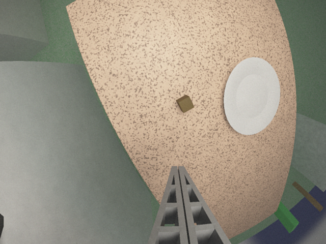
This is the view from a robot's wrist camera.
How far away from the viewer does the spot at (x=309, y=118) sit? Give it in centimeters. 118.4 cm.
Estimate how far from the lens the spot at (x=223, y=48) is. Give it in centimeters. 34.1 cm.
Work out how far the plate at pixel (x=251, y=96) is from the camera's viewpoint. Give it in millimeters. 392 mm.
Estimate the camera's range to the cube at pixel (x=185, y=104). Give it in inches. 13.6 in.
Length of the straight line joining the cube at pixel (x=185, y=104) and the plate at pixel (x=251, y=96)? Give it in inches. 9.1 in.
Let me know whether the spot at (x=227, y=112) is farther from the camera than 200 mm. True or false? True.
